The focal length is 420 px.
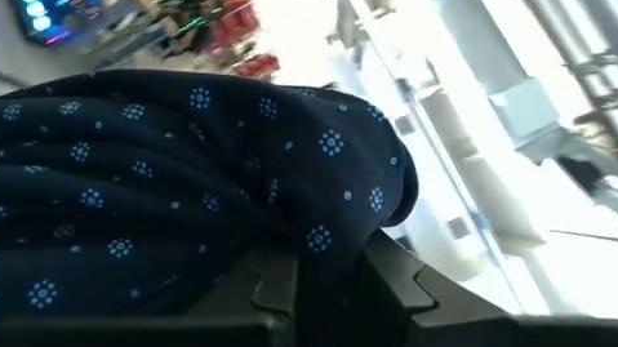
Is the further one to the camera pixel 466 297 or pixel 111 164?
pixel 111 164

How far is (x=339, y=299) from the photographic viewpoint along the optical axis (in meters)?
0.09

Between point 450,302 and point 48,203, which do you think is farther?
point 48,203

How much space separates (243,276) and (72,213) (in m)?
0.06

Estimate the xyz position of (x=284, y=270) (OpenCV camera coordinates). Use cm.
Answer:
(-0.4, 1.6, 7.1)

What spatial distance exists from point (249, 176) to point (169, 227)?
2.4 centimetres

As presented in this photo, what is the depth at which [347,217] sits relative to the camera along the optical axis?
0.288 feet

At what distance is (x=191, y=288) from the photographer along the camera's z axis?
0.327 ft

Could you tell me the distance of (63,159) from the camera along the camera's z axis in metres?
0.11

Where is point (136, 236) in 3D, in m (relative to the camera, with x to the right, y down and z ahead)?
(-0.043, 0.016, 0.100)

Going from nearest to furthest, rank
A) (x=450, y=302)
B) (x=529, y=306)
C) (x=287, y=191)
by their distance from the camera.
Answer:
1. (x=450, y=302)
2. (x=287, y=191)
3. (x=529, y=306)

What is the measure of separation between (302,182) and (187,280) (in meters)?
0.04

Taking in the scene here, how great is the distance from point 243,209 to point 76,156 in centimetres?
4.9

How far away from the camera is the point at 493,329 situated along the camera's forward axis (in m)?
0.04

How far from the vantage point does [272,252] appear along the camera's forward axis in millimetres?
77

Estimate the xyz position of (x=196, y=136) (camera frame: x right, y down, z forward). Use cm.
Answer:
(-2.9, -1.0, 10.7)

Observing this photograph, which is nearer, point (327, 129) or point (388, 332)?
point (388, 332)

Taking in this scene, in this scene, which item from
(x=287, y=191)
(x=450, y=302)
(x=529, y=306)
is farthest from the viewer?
(x=529, y=306)

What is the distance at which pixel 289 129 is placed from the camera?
0.10 m

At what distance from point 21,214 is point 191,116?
50 millimetres

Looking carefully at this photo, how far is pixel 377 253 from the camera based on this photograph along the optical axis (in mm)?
79

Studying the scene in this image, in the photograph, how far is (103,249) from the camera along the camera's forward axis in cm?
9.7

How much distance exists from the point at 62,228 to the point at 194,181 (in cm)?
3.6
